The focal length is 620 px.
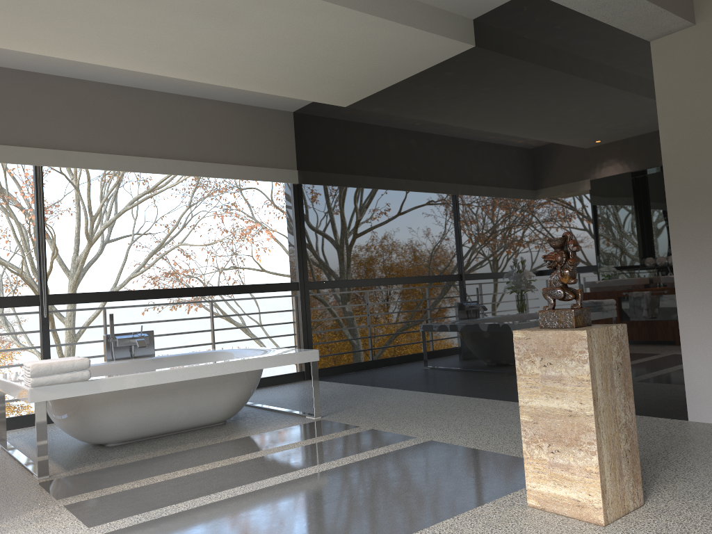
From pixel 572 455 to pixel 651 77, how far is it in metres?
2.60

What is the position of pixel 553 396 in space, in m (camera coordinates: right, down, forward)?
(0.75, 0.52, 2.34)

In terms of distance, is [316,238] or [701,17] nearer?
[701,17]

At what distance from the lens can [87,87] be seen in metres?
5.57

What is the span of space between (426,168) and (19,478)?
12.2ft

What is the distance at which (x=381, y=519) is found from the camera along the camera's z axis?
7.95 ft

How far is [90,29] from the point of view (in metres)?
4.12

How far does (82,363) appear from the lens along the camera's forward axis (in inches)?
140

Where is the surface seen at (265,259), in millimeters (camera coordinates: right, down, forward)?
(-1274, -16, 8657)

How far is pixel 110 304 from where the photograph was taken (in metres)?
6.99

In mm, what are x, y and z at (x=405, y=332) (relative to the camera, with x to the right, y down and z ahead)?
(449, 650, 5573)

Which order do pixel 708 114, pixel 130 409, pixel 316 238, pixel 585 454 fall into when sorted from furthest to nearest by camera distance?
pixel 316 238 → pixel 130 409 → pixel 708 114 → pixel 585 454

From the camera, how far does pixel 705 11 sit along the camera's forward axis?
3.55 metres

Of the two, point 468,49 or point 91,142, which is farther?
point 91,142

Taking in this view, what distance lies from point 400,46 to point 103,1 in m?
2.14

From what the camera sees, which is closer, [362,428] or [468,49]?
[362,428]

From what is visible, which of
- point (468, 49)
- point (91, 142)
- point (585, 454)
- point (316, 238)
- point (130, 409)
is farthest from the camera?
point (316, 238)

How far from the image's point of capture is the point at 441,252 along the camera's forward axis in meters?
5.21

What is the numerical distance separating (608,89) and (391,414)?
2688 millimetres

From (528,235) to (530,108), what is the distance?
3.02 ft

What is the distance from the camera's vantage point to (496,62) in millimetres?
4719

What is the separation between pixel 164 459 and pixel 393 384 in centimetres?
255

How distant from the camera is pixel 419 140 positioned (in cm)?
539
